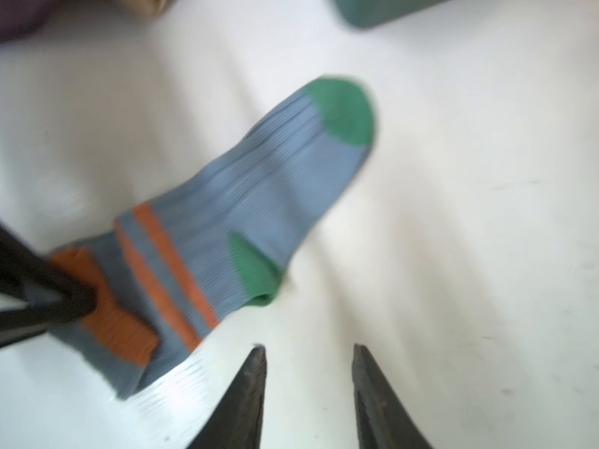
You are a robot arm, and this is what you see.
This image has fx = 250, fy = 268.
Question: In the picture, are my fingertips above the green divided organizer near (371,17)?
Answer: No.

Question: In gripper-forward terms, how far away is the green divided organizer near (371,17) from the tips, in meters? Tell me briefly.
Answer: About 0.21 m along the axis.

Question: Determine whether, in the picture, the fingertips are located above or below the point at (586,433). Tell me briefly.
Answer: In the picture, the fingertips are above the point at (586,433).

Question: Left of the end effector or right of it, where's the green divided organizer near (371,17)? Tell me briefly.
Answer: My answer: right.

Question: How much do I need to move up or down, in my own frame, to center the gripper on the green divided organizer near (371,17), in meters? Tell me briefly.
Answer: 0.14 m up relative to the gripper axis.

